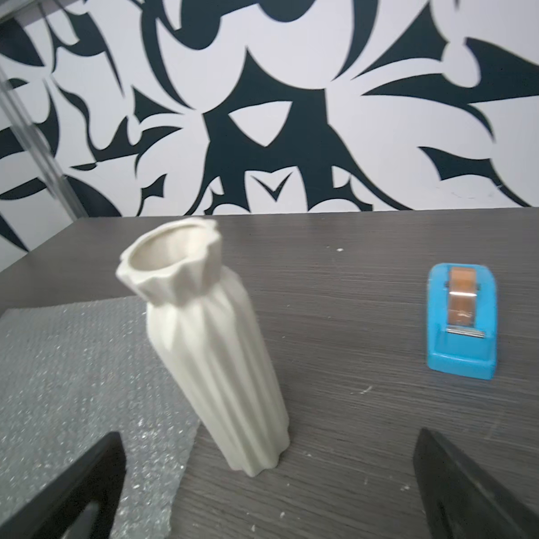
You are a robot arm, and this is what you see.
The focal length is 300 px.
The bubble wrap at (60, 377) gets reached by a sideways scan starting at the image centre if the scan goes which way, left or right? left
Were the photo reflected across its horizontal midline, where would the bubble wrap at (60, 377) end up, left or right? left
